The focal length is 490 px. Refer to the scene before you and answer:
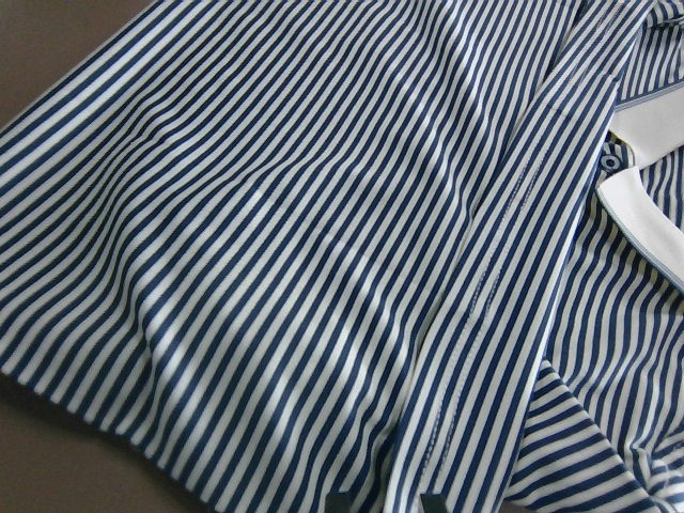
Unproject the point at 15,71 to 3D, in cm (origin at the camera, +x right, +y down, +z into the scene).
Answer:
(-15.6, -8.7, 23.3)

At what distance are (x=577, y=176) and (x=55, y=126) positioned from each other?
254 mm

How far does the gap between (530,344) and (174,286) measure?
0.490 ft

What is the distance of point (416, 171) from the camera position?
0.25 m

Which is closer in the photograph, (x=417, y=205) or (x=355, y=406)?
(x=355, y=406)

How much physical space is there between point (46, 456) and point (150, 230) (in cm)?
9.1

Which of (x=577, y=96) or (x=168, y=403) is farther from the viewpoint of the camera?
(x=577, y=96)

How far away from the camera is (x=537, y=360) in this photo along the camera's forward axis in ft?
0.68

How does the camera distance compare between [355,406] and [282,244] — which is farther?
[282,244]

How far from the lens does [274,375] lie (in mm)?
186

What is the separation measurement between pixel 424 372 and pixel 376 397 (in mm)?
22

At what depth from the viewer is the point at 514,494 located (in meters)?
0.19

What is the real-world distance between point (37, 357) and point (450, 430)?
0.506ft

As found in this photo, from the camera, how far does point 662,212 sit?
275 millimetres

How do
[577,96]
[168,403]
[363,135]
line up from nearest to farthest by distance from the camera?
[168,403] → [363,135] → [577,96]

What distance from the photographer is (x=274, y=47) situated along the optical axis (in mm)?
279

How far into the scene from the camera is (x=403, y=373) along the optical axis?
0.652 ft

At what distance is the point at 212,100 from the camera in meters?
0.25

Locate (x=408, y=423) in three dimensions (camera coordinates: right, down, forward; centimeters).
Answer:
(2.5, 6.4, 18.7)

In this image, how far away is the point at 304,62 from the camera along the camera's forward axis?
27.8cm

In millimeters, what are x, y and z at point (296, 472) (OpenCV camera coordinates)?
(-17, 78, 176)

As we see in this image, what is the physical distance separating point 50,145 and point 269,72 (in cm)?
11.5

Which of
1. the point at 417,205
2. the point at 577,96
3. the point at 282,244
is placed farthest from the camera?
the point at 577,96
